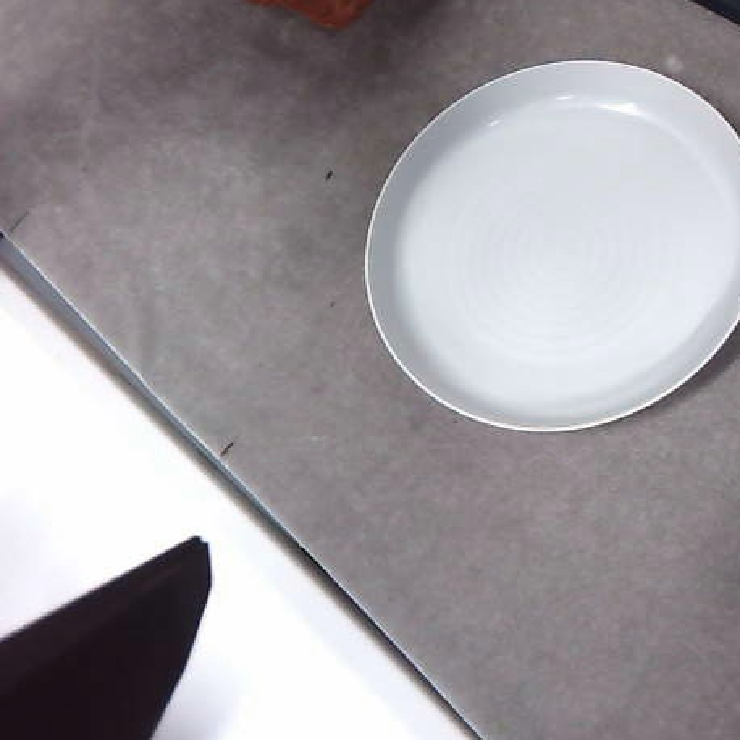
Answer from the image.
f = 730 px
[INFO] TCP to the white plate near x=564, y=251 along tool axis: 0.246 m
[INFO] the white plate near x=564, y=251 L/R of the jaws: right
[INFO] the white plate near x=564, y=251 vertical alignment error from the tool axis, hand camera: up 0.004 m
